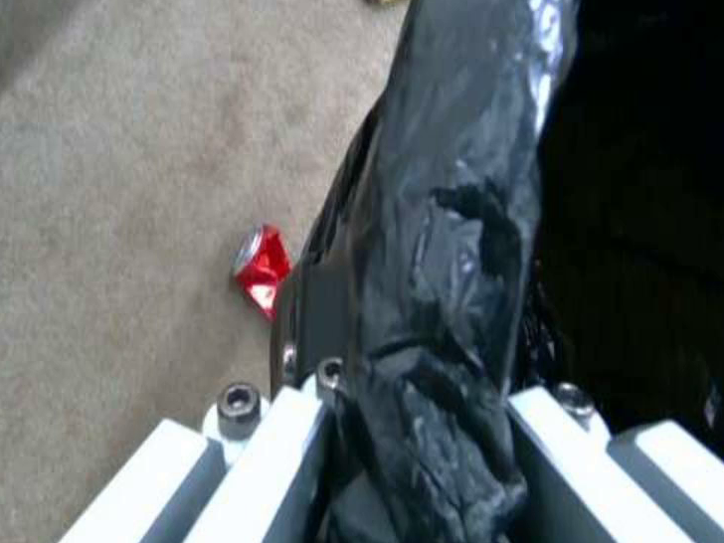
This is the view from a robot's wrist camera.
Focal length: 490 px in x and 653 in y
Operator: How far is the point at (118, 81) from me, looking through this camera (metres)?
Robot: 0.548 metres.
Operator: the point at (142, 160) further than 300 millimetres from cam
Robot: Yes.
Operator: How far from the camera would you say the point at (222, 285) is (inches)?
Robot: Around 21.6 inches.
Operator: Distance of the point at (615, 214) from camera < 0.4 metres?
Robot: Yes.
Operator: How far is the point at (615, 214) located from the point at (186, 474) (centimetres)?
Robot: Around 20.5 centimetres.
